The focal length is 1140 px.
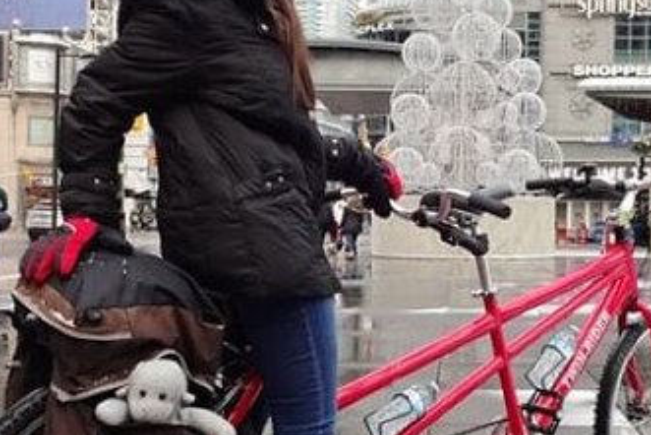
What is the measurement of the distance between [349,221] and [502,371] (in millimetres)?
19182

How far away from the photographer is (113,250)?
2.73 m

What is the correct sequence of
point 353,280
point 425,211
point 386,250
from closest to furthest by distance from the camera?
point 425,211, point 353,280, point 386,250

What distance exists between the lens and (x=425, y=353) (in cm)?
348

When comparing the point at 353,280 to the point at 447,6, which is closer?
the point at 353,280

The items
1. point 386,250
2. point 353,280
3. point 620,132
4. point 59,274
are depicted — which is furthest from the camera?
point 620,132

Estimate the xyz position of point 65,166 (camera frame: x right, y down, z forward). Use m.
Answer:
(-0.62, -0.12, 2.76)

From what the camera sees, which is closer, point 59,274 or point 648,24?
point 59,274

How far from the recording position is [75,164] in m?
2.77

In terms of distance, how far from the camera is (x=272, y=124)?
2.81 m

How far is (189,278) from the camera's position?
2.76 meters

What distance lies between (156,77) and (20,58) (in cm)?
7279

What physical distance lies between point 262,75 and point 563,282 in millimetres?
1595

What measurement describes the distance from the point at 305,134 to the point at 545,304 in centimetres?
142

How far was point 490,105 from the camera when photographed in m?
27.5

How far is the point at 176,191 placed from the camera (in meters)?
2.82

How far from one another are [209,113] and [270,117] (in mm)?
148

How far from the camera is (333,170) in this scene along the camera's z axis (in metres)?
3.30

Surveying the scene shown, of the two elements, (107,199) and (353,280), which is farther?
(353,280)

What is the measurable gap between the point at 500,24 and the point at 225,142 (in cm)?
2586

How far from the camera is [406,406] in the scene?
3525 mm

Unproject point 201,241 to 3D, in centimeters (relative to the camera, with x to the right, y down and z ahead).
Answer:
(-30, 6, 276)

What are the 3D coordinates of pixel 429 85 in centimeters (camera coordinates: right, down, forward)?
(253, -319, 2767)
